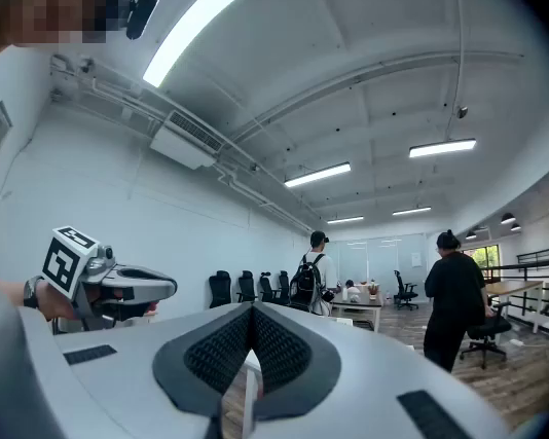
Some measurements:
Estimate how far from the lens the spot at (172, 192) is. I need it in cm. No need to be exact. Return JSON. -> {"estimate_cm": 224}
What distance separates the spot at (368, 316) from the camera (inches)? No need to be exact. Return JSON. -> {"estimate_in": 135}
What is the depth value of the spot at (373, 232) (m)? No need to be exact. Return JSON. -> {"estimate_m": 5.24}
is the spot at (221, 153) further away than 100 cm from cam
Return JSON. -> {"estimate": true}
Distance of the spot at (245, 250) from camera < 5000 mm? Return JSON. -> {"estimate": true}
